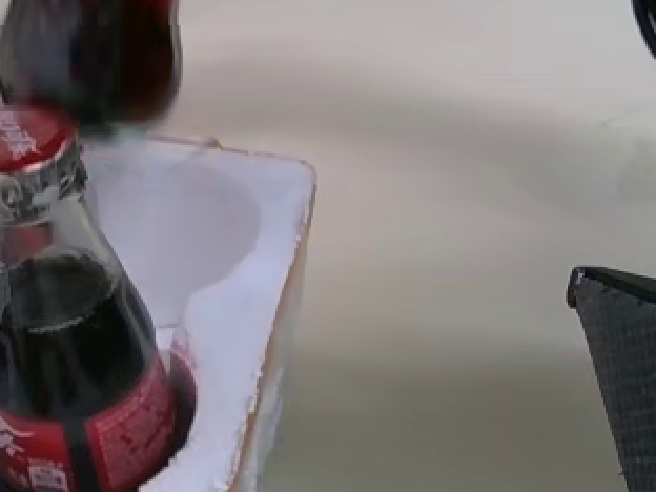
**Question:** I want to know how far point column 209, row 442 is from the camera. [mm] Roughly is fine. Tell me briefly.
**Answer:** Estimated at 226 mm.

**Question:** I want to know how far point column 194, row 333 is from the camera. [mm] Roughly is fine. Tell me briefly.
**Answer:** Estimated at 254 mm.

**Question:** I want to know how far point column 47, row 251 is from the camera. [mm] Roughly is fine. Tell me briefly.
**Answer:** Estimated at 185 mm.

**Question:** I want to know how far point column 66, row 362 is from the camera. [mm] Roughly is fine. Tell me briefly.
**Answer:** Estimated at 200 mm.

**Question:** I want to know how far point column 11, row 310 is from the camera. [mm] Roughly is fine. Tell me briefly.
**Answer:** Estimated at 191 mm.

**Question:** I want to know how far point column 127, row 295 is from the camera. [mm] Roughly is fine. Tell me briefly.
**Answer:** Estimated at 213 mm.

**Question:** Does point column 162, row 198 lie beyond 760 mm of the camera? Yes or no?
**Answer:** No.

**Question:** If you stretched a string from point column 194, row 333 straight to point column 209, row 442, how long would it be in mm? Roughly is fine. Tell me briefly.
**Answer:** About 39 mm apart.

